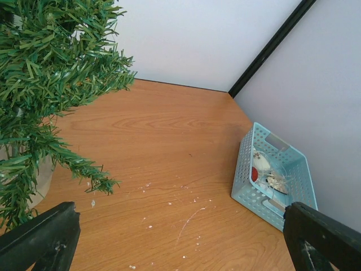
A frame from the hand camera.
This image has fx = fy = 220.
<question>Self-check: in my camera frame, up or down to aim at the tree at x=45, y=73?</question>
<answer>Direction: up.</answer>
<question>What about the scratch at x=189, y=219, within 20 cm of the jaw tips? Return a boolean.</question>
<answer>false</answer>
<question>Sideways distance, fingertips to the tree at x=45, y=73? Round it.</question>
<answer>Roughly 12 cm left.</answer>
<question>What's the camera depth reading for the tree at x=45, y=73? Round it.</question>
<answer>Looks like 19 cm.</answer>
